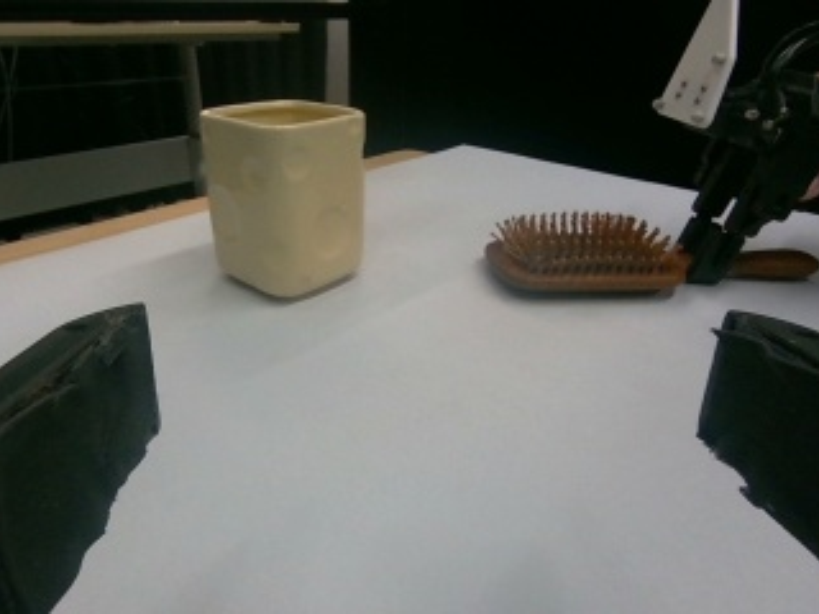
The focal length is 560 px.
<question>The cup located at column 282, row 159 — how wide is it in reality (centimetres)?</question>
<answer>Approximately 9.6 centimeters.</answer>
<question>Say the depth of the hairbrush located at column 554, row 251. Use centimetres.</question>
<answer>Approximately 38.0 centimeters.</answer>
